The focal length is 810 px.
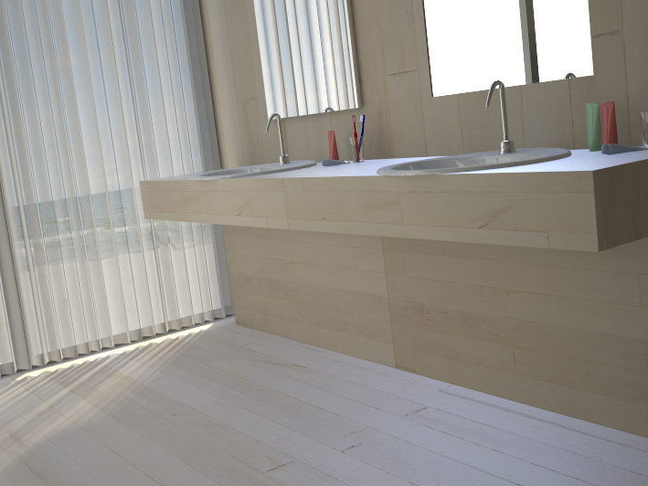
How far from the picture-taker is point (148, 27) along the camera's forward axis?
3.74 metres

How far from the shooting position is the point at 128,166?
371 centimetres

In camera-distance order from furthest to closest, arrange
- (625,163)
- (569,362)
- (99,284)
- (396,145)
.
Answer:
(99,284) → (396,145) → (569,362) → (625,163)

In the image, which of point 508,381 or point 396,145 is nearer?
point 508,381

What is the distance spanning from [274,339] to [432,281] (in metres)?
1.09

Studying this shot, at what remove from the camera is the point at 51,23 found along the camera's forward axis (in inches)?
138

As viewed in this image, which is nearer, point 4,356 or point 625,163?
point 625,163

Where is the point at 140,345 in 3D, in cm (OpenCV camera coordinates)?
(-87, 49, 381)

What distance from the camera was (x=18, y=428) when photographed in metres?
2.85

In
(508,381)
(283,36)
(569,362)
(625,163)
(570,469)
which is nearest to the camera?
(625,163)

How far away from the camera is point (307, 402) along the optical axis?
2790 mm

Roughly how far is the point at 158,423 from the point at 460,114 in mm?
1461

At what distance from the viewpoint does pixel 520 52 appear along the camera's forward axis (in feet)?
8.16

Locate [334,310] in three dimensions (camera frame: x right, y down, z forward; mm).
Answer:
(40, 273, 3304)

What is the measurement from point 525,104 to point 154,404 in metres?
1.66

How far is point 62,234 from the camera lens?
358 cm

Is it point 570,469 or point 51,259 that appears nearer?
point 570,469

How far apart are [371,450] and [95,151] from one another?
2017 mm

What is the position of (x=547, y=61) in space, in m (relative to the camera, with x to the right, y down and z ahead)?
(0.66, -0.54, 2.42)

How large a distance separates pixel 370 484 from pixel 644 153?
1084 millimetres

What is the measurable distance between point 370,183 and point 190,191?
1.16m

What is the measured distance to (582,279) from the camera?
90.2 inches

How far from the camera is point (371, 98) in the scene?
10.1 ft
